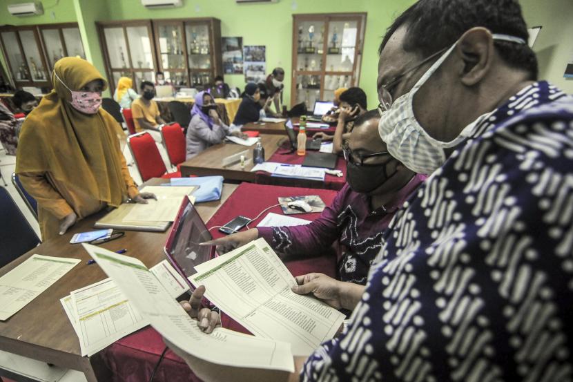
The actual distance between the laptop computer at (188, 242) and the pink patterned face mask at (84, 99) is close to sixty-five centimetres.
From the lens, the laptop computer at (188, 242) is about sixty-five centimetres away.
